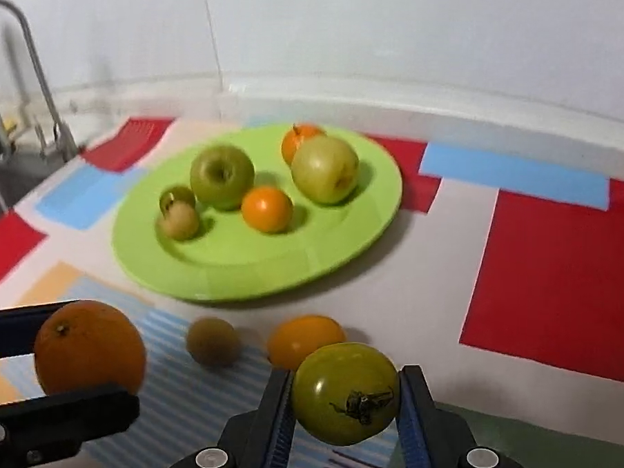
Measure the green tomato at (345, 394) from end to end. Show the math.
Physical size ≈ 2.8 cm
Edges: (291, 394), (399, 394)
Size in pixels = 399 - 291 = 108 px
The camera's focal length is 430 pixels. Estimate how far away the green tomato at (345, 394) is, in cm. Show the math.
Distance = focal length * physical size / size in pixels = 430 * 2.8 / 108 = 11.1 cm
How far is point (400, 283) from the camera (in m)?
0.251
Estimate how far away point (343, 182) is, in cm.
28.4
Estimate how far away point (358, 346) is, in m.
0.112
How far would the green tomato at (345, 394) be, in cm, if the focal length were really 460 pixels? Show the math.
Distance = focal length * physical size / size in pixels = 460 * 2.8 / 108 = 11.9 cm
